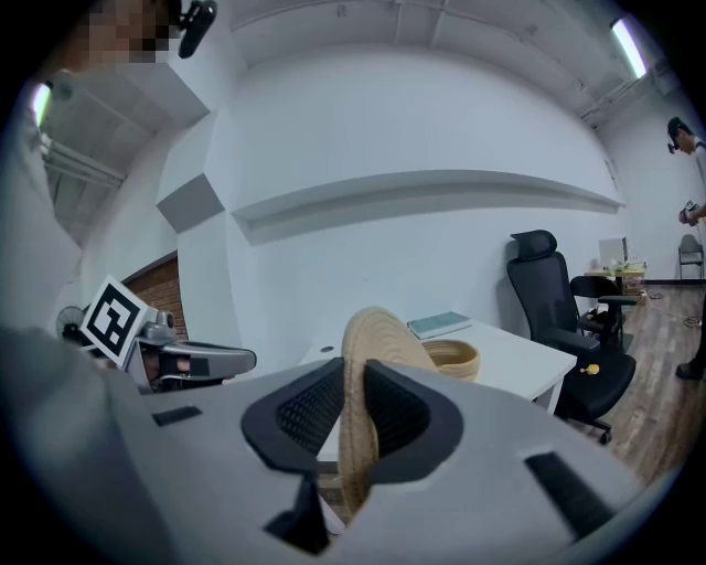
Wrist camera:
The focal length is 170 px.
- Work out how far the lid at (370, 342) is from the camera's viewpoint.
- 127 mm
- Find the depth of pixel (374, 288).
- 822 mm
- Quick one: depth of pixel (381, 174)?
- 671 mm
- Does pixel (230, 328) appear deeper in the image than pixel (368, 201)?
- nope
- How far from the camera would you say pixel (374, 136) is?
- 664 mm
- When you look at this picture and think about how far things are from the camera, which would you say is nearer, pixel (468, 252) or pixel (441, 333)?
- pixel (441, 333)
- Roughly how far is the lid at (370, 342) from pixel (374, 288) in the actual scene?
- 700 mm
